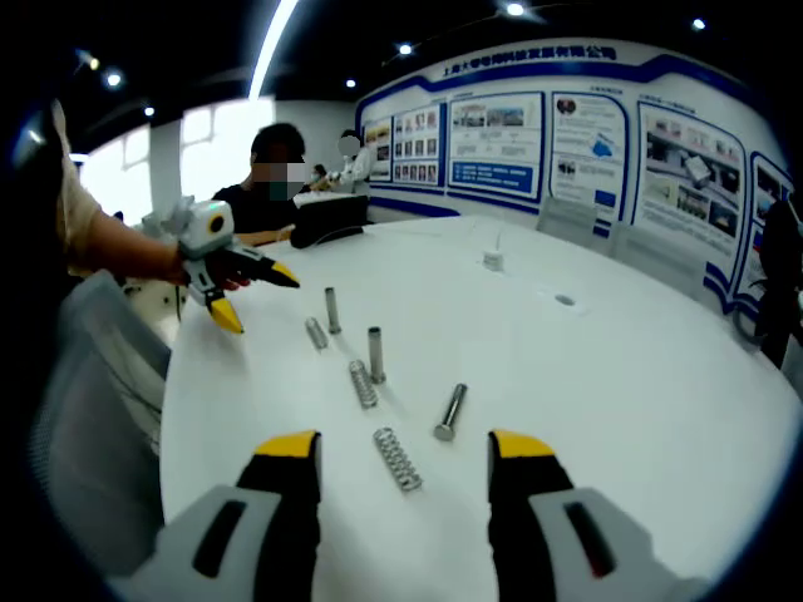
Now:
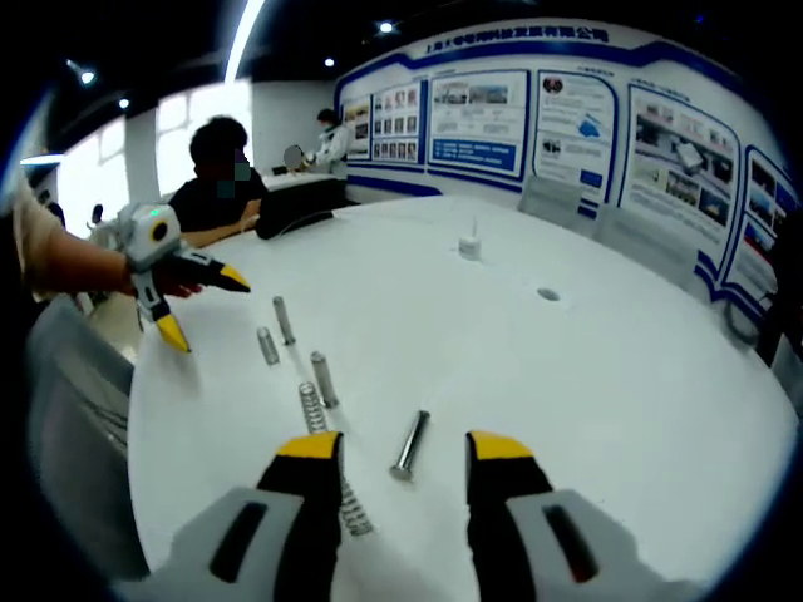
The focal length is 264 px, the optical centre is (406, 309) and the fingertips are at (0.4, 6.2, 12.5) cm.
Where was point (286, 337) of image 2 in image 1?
[333, 327]
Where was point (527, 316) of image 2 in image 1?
[547, 318]
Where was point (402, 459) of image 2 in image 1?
[447, 419]
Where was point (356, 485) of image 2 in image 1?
[404, 444]
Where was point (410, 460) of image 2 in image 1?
[453, 422]
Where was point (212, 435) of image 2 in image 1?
[259, 408]
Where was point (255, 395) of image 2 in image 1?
[301, 376]
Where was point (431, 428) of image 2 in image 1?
[468, 401]
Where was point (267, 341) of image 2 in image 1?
[316, 329]
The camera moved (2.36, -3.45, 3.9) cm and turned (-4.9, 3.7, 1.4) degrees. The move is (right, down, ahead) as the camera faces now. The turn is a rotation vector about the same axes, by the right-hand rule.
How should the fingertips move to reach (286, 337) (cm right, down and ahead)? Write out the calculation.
In image 1: (333, 327)
Lens distortion: too large to triangulate
Estimated depth: about 26.9 cm
Right of the camera: about -13.1 cm
Down from the camera: about 3.1 cm
Offset = (right, down, depth) - fingertips = (-13.1, 3.1, 26.9) - (0.4, 6.2, 12.5) = (-13.5, -3.1, 14.4) cm
Between the fingers? no
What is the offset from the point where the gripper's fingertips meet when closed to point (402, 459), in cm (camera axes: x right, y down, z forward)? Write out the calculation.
In image 1: (447, 419)
Lens distortion: too large to triangulate
Estimated depth: about 16.3 cm
Right of the camera: about -0.3 cm
Down from the camera: about 10.4 cm
Offset = (right, down, depth) - fingertips = (-0.3, 10.4, 16.3) - (0.4, 6.2, 12.5) = (-0.7, 4.2, 3.8) cm
Between the fingers? no
